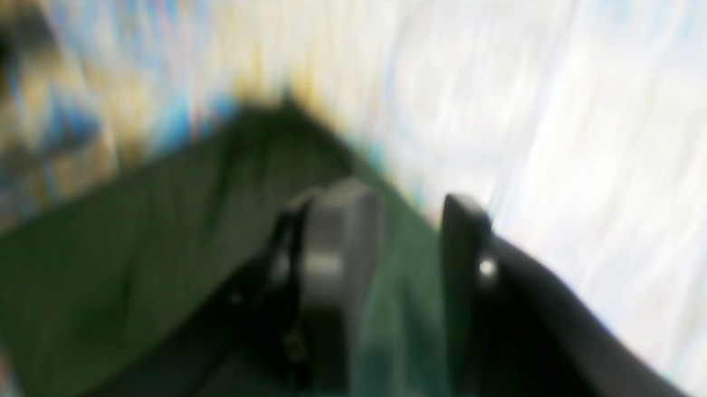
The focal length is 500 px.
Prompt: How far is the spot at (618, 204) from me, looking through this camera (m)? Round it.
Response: 0.23 m.

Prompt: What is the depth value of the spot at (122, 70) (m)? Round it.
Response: 0.26 m.

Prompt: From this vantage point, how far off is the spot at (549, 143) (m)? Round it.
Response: 0.24 m.

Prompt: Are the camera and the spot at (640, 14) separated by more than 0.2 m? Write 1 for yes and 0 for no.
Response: 1

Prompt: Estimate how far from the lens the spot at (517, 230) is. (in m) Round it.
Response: 0.23 m.

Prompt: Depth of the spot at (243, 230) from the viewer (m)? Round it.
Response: 0.24 m.

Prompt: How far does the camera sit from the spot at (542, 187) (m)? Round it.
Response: 0.24 m.

